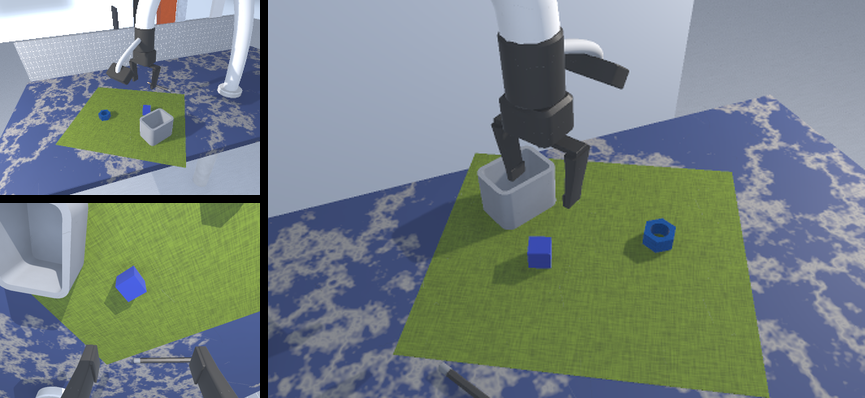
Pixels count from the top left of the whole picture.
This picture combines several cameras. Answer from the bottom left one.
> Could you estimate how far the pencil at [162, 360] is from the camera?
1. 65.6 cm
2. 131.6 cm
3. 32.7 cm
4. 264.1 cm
3.
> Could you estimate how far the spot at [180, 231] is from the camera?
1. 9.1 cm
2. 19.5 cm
2.
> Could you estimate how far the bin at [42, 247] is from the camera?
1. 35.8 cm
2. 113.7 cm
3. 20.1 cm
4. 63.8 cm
3.
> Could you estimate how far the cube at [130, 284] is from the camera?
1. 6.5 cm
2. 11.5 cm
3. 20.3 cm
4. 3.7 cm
3.
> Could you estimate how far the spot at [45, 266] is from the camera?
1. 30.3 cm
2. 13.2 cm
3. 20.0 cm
3.
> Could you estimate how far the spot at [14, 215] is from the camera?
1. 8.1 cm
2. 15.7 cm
2.
